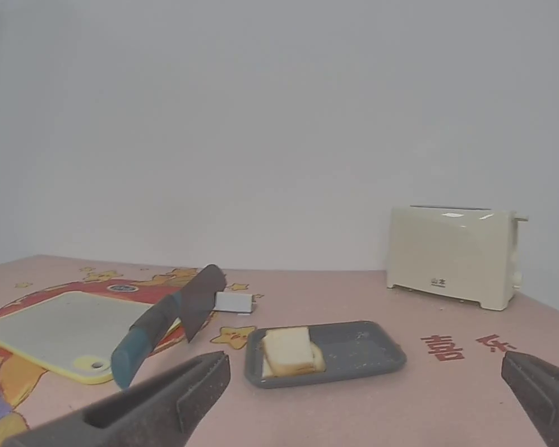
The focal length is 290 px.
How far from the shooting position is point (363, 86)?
0.623 m

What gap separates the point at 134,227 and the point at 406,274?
63.5cm

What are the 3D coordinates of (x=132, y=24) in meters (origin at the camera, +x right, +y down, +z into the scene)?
(-0.427, -0.512, 0.679)

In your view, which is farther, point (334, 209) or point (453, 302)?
point (334, 209)

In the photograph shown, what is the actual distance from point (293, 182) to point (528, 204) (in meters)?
0.624

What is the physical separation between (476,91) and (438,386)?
0.708 meters

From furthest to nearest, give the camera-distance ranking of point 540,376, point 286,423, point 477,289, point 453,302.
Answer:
point 453,302, point 477,289, point 286,423, point 540,376

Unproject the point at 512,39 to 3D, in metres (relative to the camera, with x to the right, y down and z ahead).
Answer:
(0.619, -0.536, 0.550)

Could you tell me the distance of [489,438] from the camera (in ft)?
0.476

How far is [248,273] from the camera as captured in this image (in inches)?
25.66

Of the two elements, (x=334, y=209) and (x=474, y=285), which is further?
(x=334, y=209)

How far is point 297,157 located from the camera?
0.655 meters

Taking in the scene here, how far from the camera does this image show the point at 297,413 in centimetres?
21.6

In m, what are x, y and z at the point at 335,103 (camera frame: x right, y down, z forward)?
(0.119, -0.278, 0.635)

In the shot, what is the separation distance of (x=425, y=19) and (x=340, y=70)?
0.921ft

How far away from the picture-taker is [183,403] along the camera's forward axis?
3.04 inches

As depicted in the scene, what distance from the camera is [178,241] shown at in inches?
27.78

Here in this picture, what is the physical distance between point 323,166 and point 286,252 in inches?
8.39

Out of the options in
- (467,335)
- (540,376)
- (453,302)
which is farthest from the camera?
(453,302)

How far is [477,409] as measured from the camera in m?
0.178

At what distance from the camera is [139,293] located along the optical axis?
51.2cm

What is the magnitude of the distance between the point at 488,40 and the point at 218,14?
28.19 inches
